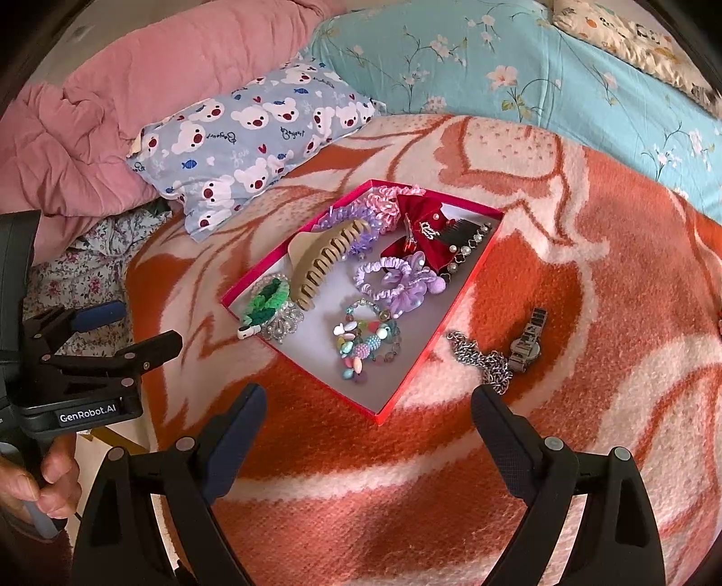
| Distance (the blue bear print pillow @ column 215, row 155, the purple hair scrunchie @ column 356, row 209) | 32 cm |
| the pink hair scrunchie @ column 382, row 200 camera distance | 34 cm |
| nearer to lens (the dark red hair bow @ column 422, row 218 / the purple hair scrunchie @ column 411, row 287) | the purple hair scrunchie |
